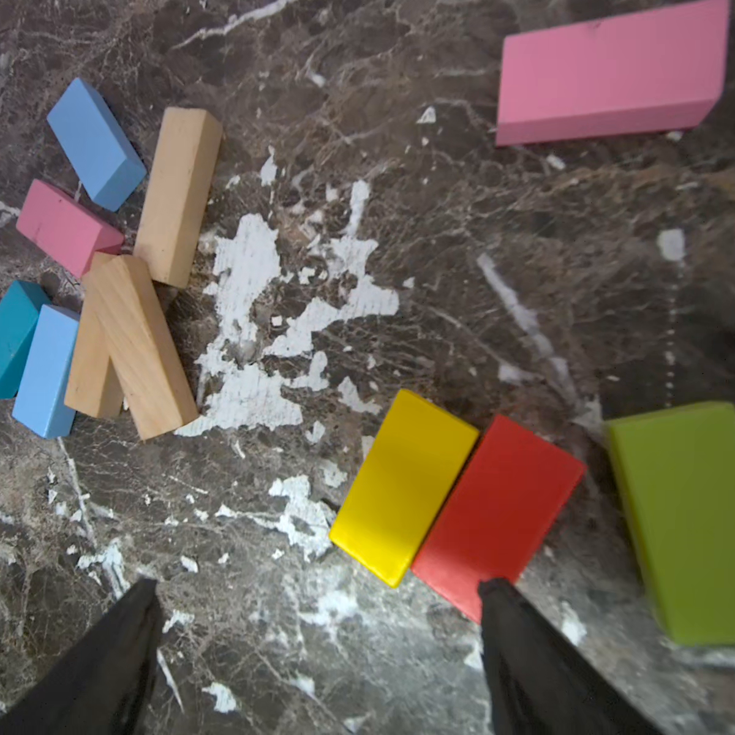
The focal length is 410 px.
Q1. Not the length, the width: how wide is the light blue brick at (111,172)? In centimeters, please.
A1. About 3.3 cm.

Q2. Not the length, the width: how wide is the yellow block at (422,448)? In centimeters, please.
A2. About 3.0 cm.

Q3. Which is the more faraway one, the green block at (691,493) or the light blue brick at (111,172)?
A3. The light blue brick.

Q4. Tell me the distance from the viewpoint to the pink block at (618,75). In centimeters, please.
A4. About 12.9 cm.

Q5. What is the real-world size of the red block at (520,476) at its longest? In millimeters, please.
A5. About 59 mm.

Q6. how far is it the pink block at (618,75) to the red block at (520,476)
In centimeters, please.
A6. About 12.2 cm.

